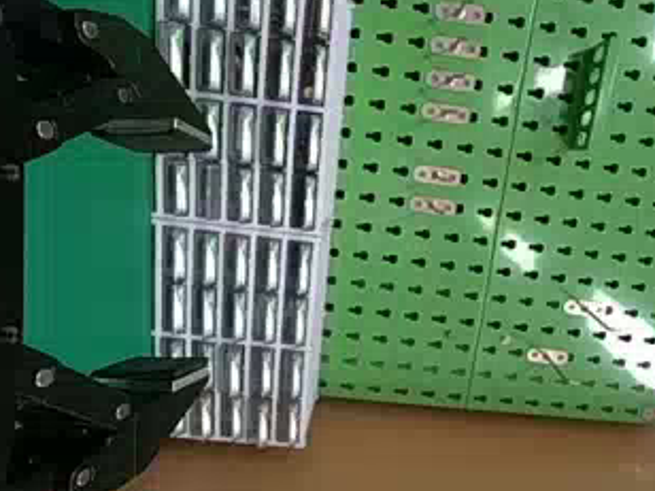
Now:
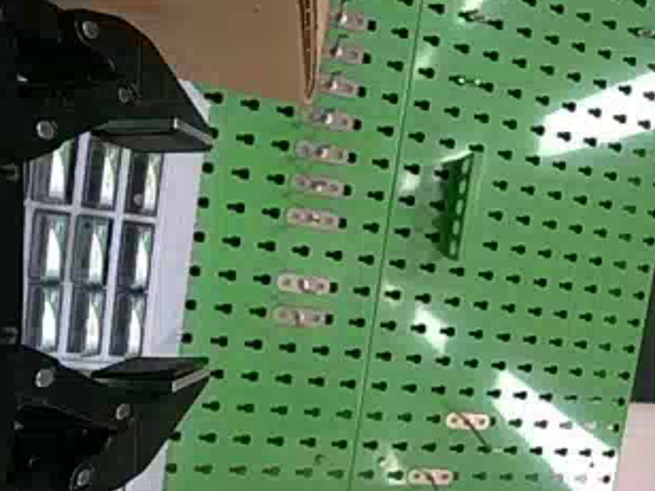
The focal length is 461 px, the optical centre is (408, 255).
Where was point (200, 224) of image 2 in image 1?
[346, 120]
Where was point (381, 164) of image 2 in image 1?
[511, 57]
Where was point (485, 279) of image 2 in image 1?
[611, 172]
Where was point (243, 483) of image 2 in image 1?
[384, 350]
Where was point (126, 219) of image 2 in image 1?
[300, 109]
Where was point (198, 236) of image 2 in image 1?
[345, 132]
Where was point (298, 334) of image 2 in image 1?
[432, 222]
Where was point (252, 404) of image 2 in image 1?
[391, 283]
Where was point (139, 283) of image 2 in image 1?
[311, 164]
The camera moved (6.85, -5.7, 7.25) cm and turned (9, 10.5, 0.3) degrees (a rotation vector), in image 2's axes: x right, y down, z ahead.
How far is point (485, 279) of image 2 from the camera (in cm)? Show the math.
Same point in image 1: (611, 172)
Lens distortion: small
Corrected for the turn = (611, 172) rotated by (-9, -10.5, -0.3) degrees = (514, 247)
Shift in y = 247 - 279 = -32 px
Pixels from centre = 247 - 255 = -8 px
Depth = (focal length * move down - pixels from centre * move ahead) / shift = (461 * (-5.7) - (-8) * 7.25) / (-32) = (-2627.7 - (-58)) / (-32) = -2569.7 / (-32) = 80.3 cm
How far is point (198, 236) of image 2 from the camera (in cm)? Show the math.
Same point in image 1: (345, 132)
Lens distortion: small
Corrected for the turn = (345, 132) rotated by (-9, -10.5, -0.3) degrees = (258, 204)
Shift in x = 258 - 198 = 60 px
Pixels from centre = 258 - 408 = -150 px
Depth = (focal length * move right - pixels from centre * move ahead) / shift = (461 * 6.85 - (-150) * 7.25) / 60 = (3157.85 - (-1087.5)) / 60 = 4245.35 / 60 = 70.8 cm
